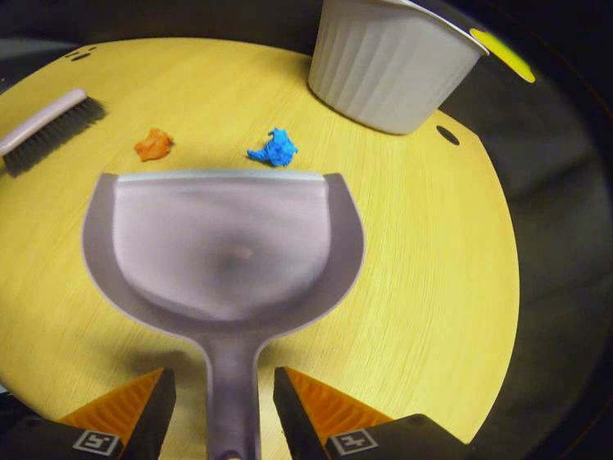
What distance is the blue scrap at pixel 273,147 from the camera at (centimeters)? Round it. roughly 23 cm
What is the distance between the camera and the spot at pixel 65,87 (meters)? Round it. roughly 0.26 m
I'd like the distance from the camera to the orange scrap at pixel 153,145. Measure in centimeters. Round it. roughly 21 cm
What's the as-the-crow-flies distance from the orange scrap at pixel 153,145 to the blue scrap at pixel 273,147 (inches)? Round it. roughly 4 in
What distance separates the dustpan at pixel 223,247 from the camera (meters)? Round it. roughly 0.19 m
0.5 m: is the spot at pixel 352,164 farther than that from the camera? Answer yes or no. no
